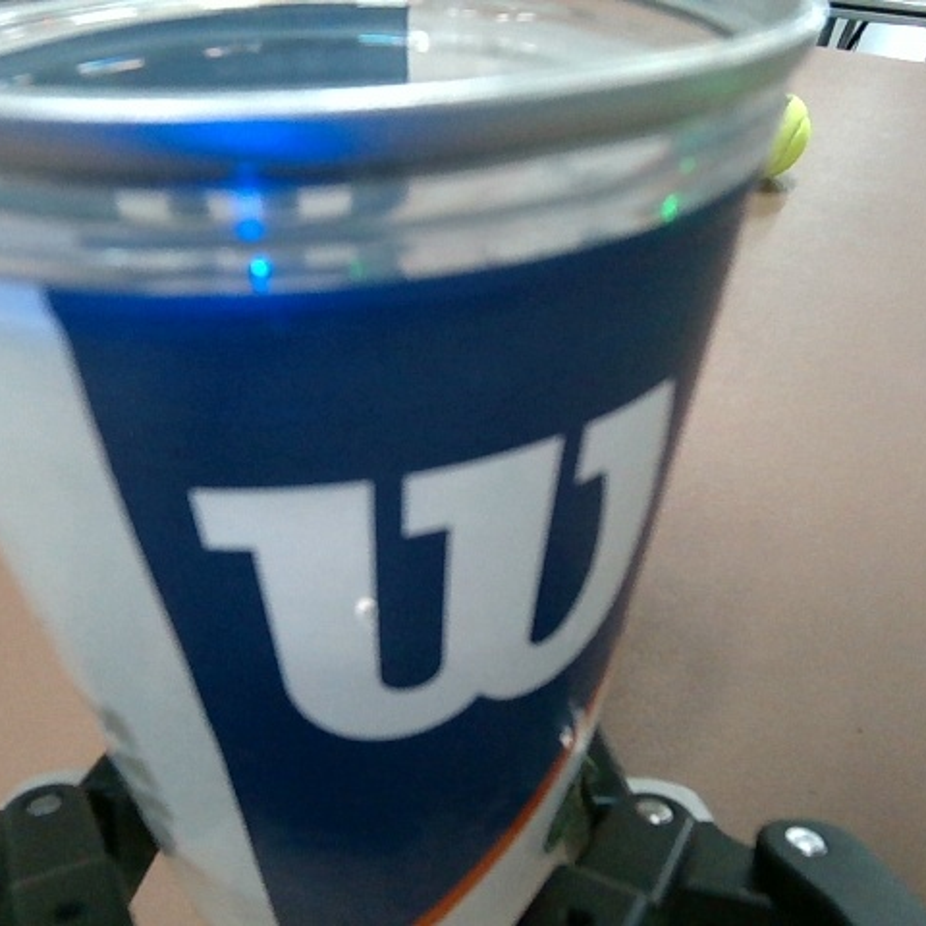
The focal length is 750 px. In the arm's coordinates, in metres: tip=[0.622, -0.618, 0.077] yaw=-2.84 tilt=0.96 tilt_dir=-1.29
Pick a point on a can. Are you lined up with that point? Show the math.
Can: at (375, 485)
Going straight down, the gripper lands at: (378, 887)
Error right in the image ≈ 0.004 m
Error up in the image ≈ -0.031 m (measured in the arm's xy plane; from this camera angle, the point appears above the landing spot)
Image right, in the arm's axes = (cos(yaw), sin(yaw)) = (cos(-2.84), sin(-2.84)) = (-0.955, -0.297)
Image up, in the arm's axes = (-sin(yaw), cos(yaw)) = (0.297, -0.955)
Move = error right × image right + error up × image up = 0.004 × (-0.955, -0.297) + (-0.031) × (0.297, -0.955) = (-0.013, 0.028) m
New position = tip + move = (0.622, -0.618) + (-0.013, 0.028) = (0.609, -0.590) m
Length of the move = √((-0.013)² + 0.028²) = 0.031 m
Lined up (within 0.02 m)? 0.031 ≥ 0.02, so no
